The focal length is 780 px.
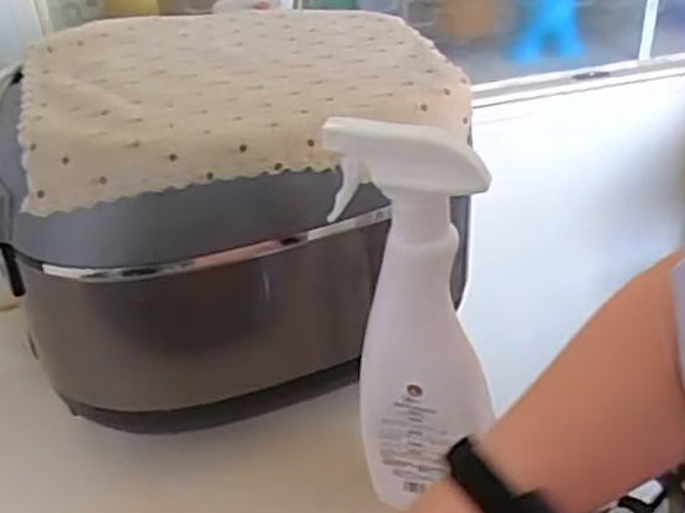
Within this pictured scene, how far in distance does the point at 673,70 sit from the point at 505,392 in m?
0.568

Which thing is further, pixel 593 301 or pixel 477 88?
pixel 593 301

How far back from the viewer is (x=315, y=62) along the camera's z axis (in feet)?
1.832

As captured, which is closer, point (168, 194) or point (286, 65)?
point (168, 194)

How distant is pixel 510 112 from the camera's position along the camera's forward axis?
3.485 feet

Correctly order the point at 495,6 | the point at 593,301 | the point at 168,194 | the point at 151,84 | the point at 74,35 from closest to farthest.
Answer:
1. the point at 168,194
2. the point at 151,84
3. the point at 74,35
4. the point at 495,6
5. the point at 593,301

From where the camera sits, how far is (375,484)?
0.537 metres

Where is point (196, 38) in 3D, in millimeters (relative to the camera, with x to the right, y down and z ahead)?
(-111, -167, 589)

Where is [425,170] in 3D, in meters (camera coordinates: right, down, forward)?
(0.043, -0.045, 0.405)

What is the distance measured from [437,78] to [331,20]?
0.139 m

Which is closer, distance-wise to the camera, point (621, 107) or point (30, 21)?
point (30, 21)

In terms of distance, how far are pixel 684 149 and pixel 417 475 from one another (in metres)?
0.866

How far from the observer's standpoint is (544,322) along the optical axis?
1.282m

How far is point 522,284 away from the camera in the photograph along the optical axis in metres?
1.246

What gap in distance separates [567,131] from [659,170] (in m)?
0.195

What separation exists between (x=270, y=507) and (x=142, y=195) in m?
0.238

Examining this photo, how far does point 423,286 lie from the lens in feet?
1.462

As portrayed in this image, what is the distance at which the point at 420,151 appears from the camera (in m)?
0.403

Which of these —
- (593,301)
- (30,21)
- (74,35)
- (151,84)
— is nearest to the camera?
(151,84)

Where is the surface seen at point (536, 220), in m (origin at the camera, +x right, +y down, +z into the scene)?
(0.297, -0.057, 1.187)

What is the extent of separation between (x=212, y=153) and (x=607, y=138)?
833mm

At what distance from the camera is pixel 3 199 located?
0.479m

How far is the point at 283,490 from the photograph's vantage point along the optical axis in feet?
1.816
